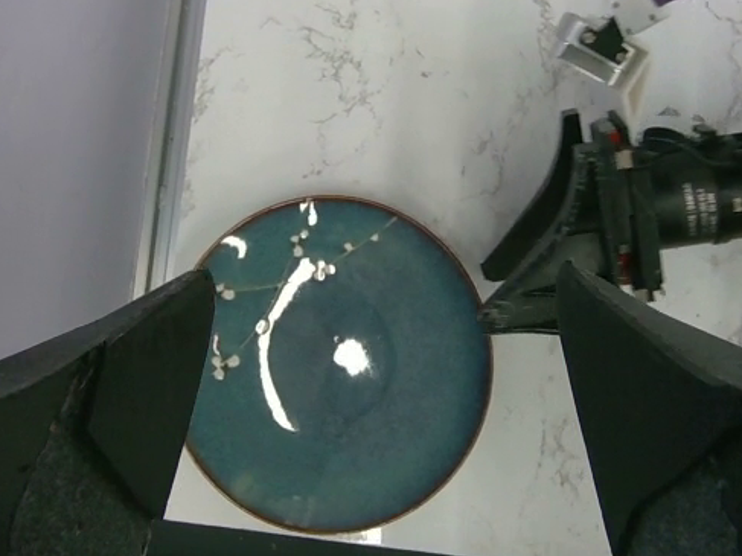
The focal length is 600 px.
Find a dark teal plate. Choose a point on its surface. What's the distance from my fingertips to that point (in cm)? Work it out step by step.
Where the fingertips would meet: at (381, 279), depth: about 14.9 cm
Dark teal plate: at (346, 381), depth: about 40.4 cm
Forward = object depth - fingertip depth = 40.4 - 14.9 = 25.5 cm
Right of the fingertips: about -2.6 cm
Down from the fingertips: about 10.1 cm
Total distance = sqrt(forward^2 + right^2 + down^2) = sqrt(25.5^2 + (-2.6)^2 + 10.1^2) = 27.6 cm
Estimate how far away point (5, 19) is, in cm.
46.2
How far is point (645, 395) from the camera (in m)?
0.10
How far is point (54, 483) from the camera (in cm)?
7.9
